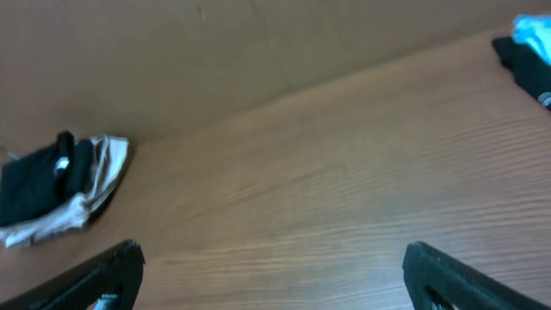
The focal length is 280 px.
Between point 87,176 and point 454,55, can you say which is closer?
point 454,55

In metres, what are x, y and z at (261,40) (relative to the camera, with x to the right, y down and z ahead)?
(-0.025, -0.241, 0.591)

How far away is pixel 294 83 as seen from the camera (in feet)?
2.196

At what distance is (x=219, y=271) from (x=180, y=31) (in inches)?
18.57

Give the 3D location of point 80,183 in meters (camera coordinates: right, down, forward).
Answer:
(-0.445, 0.070, 0.640)

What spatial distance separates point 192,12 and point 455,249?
0.583 meters

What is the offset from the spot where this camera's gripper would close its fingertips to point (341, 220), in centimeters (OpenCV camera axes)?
(9.8, 6.1, 30.4)

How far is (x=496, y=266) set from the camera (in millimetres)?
291

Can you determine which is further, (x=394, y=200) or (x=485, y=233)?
(x=394, y=200)

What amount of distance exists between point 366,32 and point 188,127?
0.503m

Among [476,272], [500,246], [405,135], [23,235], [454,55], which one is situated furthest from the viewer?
[23,235]

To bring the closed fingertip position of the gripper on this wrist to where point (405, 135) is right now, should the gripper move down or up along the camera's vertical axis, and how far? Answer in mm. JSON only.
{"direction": "up", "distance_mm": 65}

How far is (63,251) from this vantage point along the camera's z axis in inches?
24.46

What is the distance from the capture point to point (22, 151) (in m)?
0.848

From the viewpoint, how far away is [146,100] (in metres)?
0.704

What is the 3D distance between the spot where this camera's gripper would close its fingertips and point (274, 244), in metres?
0.338

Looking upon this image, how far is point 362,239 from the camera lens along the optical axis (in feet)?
1.208

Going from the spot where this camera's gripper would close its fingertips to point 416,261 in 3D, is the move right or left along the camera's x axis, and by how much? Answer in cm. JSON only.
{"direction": "right", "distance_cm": 4.5}

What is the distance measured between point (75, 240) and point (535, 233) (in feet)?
2.672

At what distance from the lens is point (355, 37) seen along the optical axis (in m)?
0.588

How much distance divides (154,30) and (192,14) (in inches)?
3.56

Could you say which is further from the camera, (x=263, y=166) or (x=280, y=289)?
(x=263, y=166)

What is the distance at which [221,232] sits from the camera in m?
0.475

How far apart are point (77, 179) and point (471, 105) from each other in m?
0.804

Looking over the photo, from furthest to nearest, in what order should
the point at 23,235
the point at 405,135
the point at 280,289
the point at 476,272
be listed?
1. the point at 23,235
2. the point at 405,135
3. the point at 280,289
4. the point at 476,272

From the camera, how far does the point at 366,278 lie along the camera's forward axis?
0.335 meters

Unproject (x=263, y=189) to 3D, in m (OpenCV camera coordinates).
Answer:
(-0.016, 0.063, 0.503)
